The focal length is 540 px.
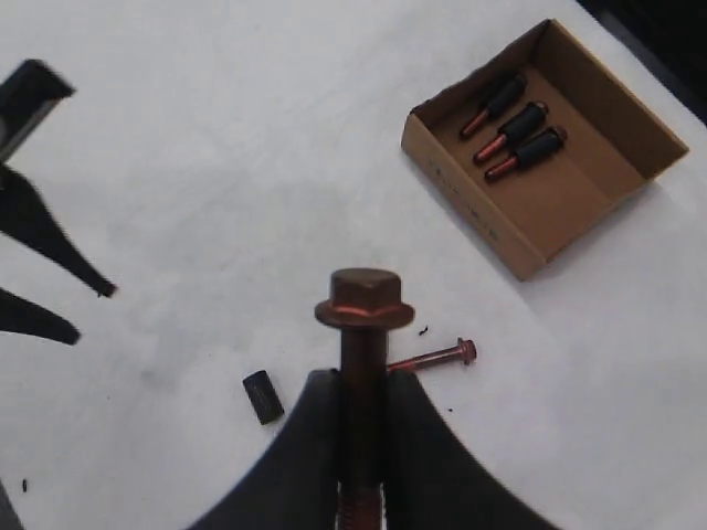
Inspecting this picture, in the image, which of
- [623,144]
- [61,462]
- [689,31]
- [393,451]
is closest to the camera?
[393,451]

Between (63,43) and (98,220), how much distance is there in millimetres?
158

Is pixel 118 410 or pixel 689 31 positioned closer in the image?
pixel 118 410

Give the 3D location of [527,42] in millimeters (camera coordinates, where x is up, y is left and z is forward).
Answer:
(152, -130, 416)

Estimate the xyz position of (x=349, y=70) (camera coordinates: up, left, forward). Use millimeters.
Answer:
(142, 7, 448)

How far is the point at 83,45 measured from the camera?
449 mm

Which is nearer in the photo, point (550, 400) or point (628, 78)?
point (550, 400)

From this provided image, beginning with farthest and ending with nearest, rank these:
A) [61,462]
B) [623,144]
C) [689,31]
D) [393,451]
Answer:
[689,31], [623,144], [61,462], [393,451]

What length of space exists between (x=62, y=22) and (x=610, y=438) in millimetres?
538

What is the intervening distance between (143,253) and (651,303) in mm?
384

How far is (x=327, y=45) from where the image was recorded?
1.484ft

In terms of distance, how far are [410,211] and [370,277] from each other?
0.323m

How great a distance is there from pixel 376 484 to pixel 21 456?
0.381 metres

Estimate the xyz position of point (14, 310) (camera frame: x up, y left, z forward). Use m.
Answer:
(-0.029, 0.140, 0.221)

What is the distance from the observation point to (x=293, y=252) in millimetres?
411

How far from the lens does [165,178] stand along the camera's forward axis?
42.3 cm

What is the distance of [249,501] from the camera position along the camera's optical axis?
65 mm

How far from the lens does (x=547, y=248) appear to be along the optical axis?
1.353 feet

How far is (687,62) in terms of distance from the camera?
46.8cm

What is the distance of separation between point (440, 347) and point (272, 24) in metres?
0.299

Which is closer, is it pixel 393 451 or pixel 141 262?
pixel 393 451

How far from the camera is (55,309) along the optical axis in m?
0.397

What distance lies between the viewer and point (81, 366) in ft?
1.273
